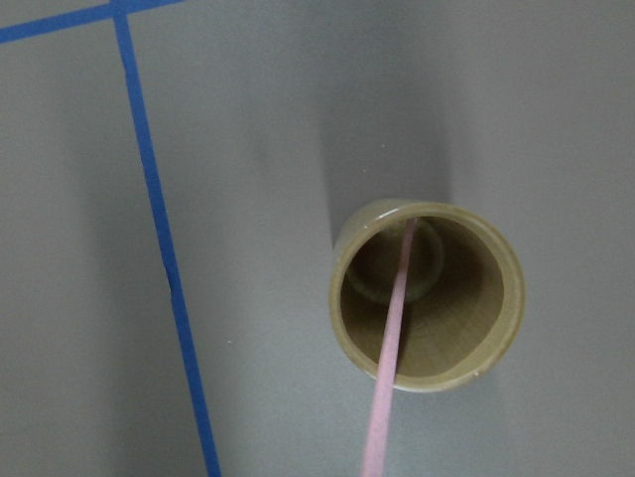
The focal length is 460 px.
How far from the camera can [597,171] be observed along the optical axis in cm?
30.8

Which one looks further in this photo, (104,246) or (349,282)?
(104,246)

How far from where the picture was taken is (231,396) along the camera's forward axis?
1.098 feet

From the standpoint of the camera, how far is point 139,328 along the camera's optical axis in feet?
1.095

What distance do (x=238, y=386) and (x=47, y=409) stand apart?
0.147 meters

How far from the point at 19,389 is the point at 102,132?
202 mm

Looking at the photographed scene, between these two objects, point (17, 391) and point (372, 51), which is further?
point (17, 391)

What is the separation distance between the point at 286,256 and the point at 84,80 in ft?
0.614

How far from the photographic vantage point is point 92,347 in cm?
33.7

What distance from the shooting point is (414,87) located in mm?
310

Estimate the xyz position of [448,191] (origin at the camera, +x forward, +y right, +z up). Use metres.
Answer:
(0.314, 0.089, 0.031)

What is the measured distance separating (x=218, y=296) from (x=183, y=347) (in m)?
0.046

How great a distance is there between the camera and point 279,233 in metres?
0.323

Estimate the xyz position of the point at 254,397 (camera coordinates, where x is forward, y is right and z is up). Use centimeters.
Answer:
(33.4, -4.7, -11.7)

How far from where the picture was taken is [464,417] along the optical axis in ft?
1.074

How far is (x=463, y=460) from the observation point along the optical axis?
0.330m

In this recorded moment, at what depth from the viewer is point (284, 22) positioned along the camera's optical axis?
0.310m

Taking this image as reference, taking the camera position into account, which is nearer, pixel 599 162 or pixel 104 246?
pixel 599 162

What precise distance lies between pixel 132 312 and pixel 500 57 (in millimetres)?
311

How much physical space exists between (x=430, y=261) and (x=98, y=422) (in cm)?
27.0

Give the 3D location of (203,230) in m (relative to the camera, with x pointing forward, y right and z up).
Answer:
(0.325, -0.081, 0.005)
